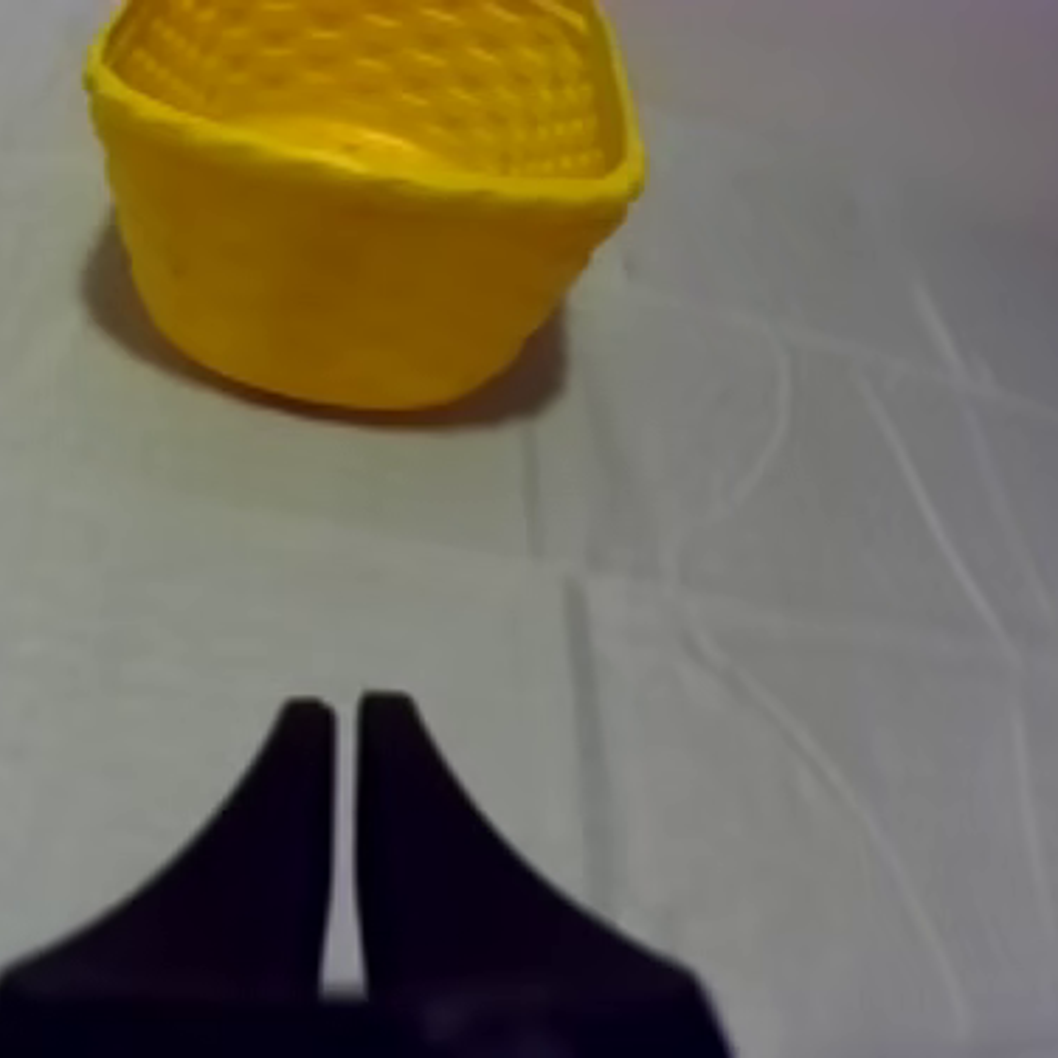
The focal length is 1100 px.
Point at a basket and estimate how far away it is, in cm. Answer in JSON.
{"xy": [370, 201], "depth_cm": 29.1}
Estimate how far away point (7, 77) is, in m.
0.472
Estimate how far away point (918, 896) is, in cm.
30.1
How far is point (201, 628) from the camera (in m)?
0.307
